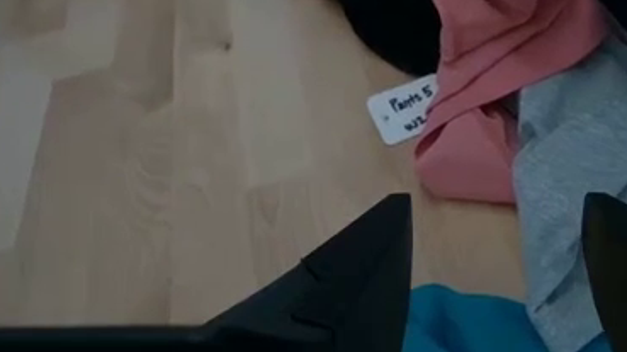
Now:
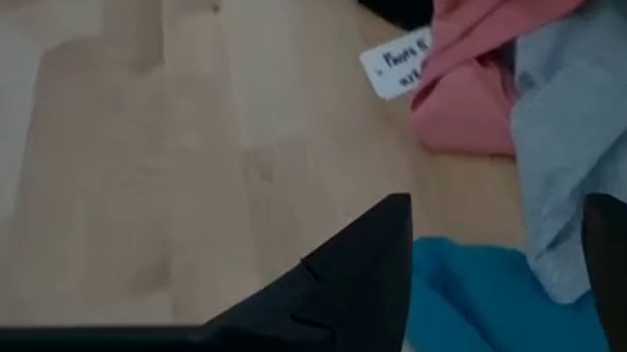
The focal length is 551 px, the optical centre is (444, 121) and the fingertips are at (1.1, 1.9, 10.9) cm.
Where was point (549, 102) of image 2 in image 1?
[550, 153]
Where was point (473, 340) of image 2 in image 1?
out of view
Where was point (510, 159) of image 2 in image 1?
[511, 208]
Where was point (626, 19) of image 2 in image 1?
out of view
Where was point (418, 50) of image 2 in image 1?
[424, 96]
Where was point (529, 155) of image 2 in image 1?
[529, 204]
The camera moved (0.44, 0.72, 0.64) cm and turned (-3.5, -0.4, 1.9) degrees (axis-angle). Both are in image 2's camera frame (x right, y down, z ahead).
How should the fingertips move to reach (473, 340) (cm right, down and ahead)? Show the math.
Match in image 1: out of view, so can't triangulate
Depth ≈ 23.8 cm
Right of the camera = (x - centre x) · depth / focal length = (473 - 444) · 23.8 / 551 = 1.3 cm
Down from the camera = (y - centre y) · depth / focal length = (340 - 121) · 23.8 / 551 = 9.5 cm
From the fingertips = (right, down, depth) - fingertips = (1.3, 9.5, 23.8) - (1.1, 1.9, 10.9) = (0.2, 7.6, 12.9) cm
Would closing now pinch that exact spot? no
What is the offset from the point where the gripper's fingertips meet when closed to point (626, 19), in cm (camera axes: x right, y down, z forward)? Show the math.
Match in image 1: out of view, so can't triangulate
Depth ≈ 30.0 cm
Right of the camera = (x - centre x) · depth / focal length = (626 - 444) · 30.0 / 551 = 9.9 cm
Down from the camera = (y - centre y) · depth / focal length = (19 - 121) · 30.0 / 551 = -5.6 cm
From the fingertips = (right, down, depth) - fingertips = (9.9, -5.6, 30.0) - (1.1, 1.9, 10.9) = (8.8, -7.5, 19.1) cm
Would closing now pinch that exact spot? no
